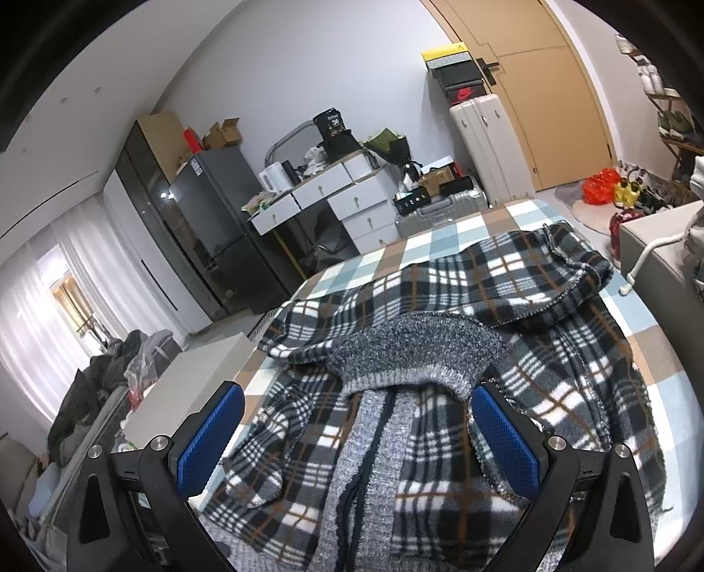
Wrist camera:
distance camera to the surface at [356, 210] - 1.53 meters
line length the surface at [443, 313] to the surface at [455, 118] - 1.30 meters
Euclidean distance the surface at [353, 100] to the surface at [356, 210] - 0.85 meters
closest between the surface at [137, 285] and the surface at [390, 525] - the surface at [390, 525]
